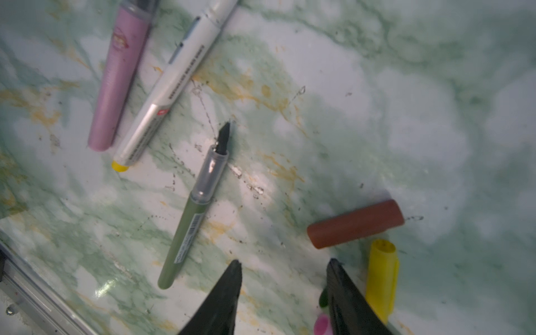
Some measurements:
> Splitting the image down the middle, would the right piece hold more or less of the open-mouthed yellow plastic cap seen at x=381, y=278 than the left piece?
more
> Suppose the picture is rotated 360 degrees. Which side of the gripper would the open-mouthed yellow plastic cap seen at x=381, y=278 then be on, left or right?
right
